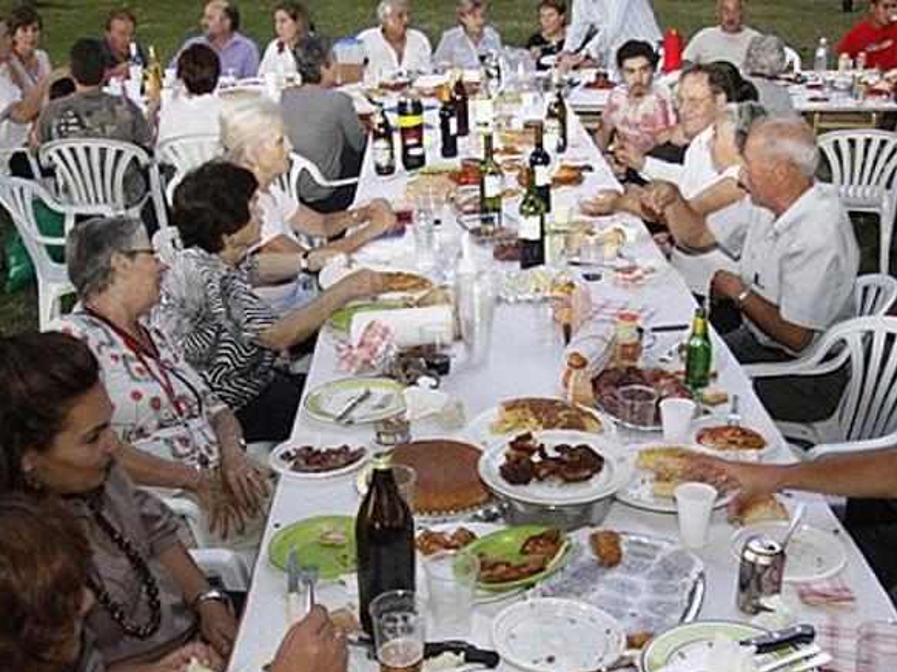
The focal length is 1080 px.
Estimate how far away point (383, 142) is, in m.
5.531
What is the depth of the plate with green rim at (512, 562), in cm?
220.7
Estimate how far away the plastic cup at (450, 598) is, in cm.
201.4
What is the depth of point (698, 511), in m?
2.199
